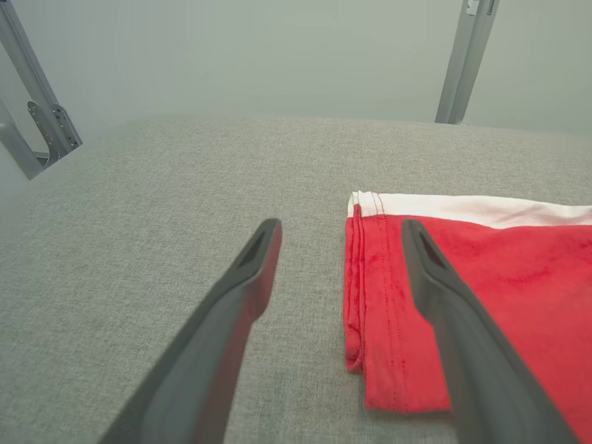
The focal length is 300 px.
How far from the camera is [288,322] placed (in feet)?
0.567

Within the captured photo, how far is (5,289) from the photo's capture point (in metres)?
0.205

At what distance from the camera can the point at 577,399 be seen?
125 mm

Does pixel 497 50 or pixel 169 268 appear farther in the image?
pixel 497 50

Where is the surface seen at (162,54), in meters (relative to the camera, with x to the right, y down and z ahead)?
(-0.272, -0.343, 0.637)

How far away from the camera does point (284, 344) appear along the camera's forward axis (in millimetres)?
165

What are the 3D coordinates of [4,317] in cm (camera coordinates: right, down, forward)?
(-17.0, 5.6, 19.0)

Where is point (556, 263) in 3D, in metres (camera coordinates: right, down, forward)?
(0.169, 0.027, 0.176)

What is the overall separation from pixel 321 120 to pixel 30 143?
0.735 metres

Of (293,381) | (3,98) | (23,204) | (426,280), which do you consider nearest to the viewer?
(426,280)

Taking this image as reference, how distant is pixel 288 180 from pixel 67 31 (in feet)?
2.202

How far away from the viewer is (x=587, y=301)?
0.155m

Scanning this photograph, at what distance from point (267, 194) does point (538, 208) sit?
213 mm

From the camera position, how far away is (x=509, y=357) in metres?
0.059

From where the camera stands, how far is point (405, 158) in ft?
0.952

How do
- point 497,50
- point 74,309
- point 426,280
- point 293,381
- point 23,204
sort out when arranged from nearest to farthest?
point 426,280
point 293,381
point 74,309
point 23,204
point 497,50

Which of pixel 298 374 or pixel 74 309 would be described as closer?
pixel 298 374

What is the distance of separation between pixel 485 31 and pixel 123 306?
0.710m

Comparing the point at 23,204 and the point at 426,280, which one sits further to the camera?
the point at 23,204

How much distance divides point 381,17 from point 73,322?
637 millimetres

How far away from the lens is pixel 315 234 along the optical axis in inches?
8.60

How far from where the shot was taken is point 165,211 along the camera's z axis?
24.7 centimetres

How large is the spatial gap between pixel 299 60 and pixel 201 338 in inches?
25.61
